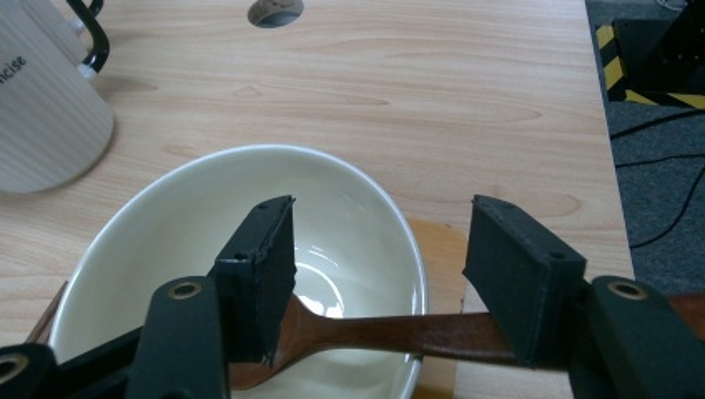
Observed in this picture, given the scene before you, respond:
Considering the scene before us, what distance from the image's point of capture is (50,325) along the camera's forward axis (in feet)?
0.602

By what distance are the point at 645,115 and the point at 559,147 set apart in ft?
3.347

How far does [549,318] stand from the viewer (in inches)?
2.80

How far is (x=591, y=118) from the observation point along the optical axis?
0.734 feet

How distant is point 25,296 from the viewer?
19.7 cm

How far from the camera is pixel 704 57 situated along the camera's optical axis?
0.986m

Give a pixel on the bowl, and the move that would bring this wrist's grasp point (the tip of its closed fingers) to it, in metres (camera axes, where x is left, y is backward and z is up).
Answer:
[208, 200], offset (0.069, -0.041, 0.006)

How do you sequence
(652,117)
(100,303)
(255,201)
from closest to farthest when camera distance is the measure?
(100,303) < (255,201) < (652,117)

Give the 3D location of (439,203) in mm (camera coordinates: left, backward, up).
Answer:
(-50, -203, -3)

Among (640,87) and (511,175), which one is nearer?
(511,175)

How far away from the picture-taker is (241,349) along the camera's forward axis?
74mm

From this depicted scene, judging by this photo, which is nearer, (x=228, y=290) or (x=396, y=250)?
(x=228, y=290)

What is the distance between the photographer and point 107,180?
9.16 inches

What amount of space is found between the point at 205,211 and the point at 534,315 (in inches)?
5.17

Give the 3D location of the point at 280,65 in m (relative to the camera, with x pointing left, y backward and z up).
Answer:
(0.054, -0.273, 0.101)

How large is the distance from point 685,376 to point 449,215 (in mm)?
151

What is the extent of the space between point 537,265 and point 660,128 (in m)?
1.179

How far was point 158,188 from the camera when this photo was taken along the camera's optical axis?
14.0 centimetres

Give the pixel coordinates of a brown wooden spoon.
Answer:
[391,331]
